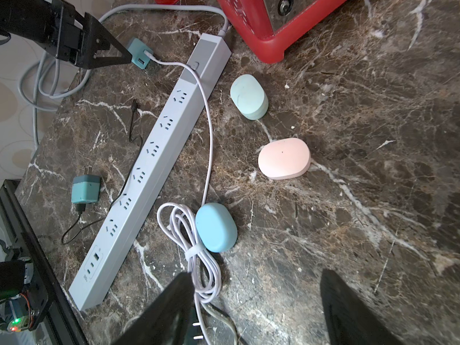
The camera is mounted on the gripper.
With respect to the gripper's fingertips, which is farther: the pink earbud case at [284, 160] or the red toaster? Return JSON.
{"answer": "red toaster"}
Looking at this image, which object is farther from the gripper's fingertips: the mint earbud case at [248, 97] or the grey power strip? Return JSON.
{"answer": "grey power strip"}
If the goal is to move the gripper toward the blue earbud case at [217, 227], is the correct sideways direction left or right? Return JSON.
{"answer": "left"}
